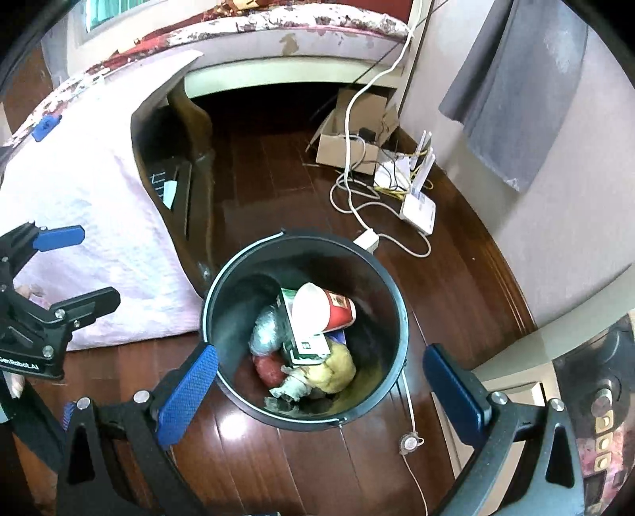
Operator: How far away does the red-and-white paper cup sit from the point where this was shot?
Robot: From the lens, the red-and-white paper cup is about 33.5 cm away.
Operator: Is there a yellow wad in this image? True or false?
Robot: true
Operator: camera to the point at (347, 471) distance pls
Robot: The depth at the point at (347, 471) is 36.3 cm.
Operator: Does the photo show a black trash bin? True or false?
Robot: true
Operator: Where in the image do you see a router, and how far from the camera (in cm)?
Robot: (418, 206), 66.2 cm
